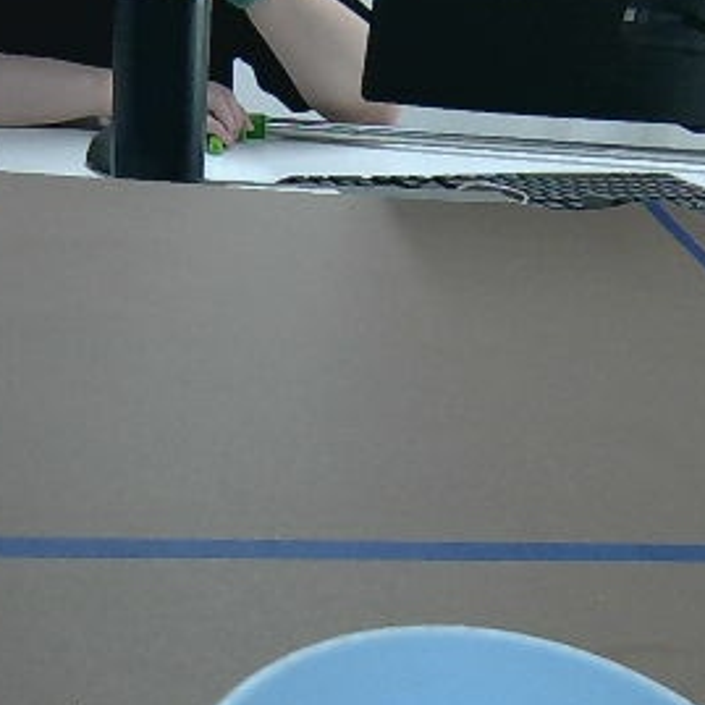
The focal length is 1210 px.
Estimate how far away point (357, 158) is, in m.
1.23
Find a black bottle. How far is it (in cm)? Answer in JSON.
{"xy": [161, 22], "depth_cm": 86.4}
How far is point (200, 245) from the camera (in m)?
0.60
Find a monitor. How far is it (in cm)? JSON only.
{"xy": [690, 1], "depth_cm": 82.5}
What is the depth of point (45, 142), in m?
1.15
